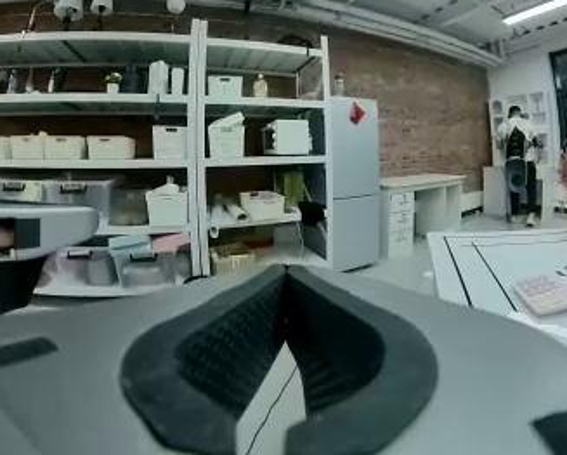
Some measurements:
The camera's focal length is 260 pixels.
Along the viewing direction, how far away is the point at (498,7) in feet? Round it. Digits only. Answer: 6
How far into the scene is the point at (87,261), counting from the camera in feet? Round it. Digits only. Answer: 5
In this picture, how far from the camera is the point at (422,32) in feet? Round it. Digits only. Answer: 7
